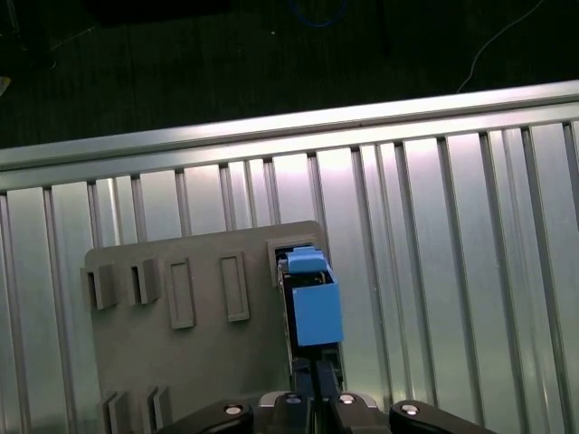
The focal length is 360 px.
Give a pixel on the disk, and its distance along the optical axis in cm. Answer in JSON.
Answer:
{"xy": [315, 313], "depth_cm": 15.8}

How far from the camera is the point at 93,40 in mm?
1081

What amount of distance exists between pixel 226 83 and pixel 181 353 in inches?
37.37

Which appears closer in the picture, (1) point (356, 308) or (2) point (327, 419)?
(2) point (327, 419)

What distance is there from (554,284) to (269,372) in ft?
0.88

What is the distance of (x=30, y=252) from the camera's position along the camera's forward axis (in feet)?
1.01

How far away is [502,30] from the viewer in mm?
1124

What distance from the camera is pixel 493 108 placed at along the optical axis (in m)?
0.33

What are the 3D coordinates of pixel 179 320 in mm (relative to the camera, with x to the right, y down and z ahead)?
(-92, 82, 296)

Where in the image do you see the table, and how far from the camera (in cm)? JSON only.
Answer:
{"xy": [452, 226], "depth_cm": 32.2}

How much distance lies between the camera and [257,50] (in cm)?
109.3

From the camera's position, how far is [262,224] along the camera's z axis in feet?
1.03

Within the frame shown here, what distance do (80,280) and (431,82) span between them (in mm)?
1121

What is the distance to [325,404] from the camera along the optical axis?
118 mm

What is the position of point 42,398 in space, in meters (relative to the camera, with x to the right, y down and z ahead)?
(-0.213, 0.152, 0.304)

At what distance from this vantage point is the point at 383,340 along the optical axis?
31.9 cm

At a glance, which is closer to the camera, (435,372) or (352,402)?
(352,402)

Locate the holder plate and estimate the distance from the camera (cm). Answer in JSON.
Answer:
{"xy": [207, 371], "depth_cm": 30.5}

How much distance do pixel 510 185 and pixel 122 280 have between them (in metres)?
0.35

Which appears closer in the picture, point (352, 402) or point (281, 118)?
point (352, 402)
